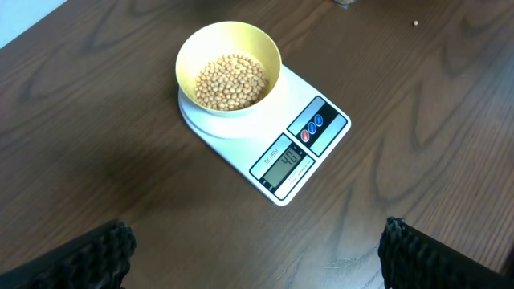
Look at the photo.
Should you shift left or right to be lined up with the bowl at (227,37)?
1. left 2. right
1
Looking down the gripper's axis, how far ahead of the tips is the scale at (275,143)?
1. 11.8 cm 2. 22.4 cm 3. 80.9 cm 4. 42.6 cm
2
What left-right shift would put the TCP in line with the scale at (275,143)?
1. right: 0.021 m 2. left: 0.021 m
1
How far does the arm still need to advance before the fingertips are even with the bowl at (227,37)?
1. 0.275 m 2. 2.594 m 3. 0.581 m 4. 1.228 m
1
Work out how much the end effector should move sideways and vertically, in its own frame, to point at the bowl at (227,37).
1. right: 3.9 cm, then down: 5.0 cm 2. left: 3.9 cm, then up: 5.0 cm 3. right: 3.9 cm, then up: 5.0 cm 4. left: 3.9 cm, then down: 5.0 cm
2
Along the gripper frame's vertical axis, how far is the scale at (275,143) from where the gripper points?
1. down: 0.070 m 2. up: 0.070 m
1
